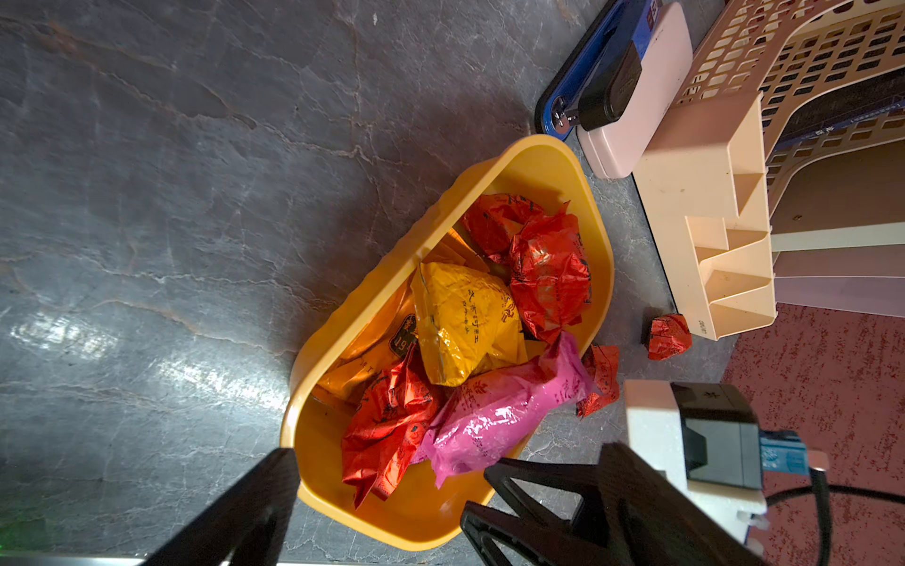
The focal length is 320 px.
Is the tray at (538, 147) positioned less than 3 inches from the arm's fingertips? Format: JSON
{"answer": false}
